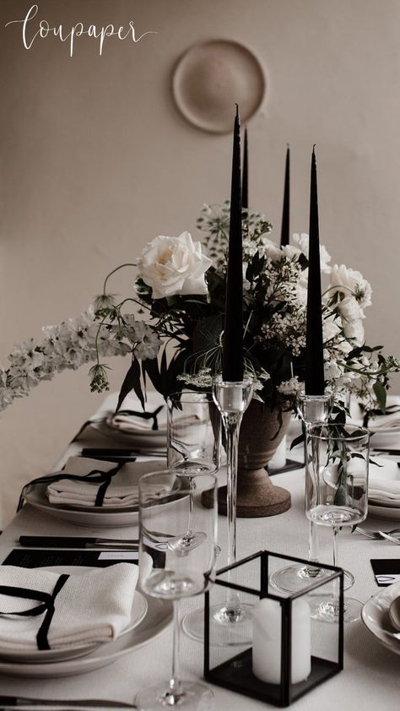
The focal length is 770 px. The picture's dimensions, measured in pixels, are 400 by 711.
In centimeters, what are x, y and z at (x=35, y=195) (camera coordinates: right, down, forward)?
(-78, -76, 363)

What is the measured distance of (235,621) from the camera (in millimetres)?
928

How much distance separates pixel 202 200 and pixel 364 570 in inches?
105

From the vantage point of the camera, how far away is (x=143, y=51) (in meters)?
3.53

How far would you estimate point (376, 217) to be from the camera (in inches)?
139

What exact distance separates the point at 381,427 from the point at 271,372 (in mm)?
784

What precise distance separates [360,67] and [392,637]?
309 cm

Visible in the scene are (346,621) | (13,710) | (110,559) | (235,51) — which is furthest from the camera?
(235,51)

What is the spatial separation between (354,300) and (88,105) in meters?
2.56

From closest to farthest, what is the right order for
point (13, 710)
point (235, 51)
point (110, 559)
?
point (13, 710), point (110, 559), point (235, 51)

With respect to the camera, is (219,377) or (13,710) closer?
(13,710)

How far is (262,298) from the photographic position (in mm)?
1354

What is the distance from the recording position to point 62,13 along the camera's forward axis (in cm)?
352

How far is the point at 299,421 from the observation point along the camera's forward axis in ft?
7.00

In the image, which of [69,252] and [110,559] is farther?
[69,252]

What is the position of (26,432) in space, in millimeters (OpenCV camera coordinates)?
(-852, 379, 3775)

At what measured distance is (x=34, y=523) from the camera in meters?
1.37

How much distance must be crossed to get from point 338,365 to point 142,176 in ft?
8.18

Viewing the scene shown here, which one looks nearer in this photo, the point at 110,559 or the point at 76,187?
the point at 110,559

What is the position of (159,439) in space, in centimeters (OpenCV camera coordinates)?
(-10, 21, 195)

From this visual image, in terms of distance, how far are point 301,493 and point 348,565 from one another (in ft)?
1.27

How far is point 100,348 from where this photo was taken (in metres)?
1.36

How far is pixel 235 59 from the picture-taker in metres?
3.51
